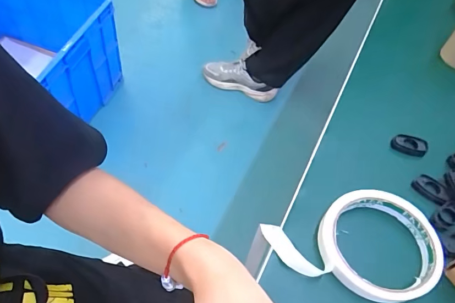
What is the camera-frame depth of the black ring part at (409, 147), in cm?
35.2
